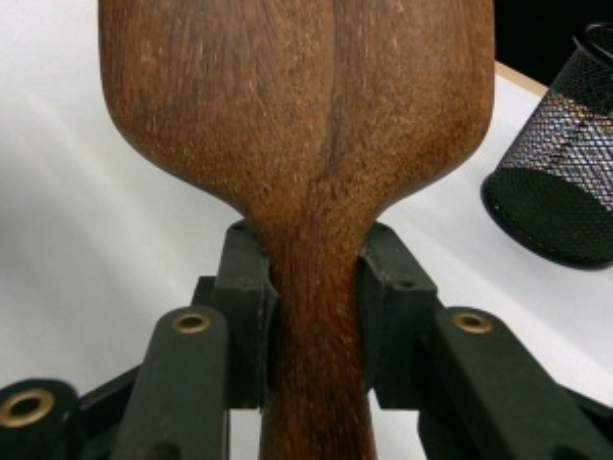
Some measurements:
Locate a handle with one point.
317,391
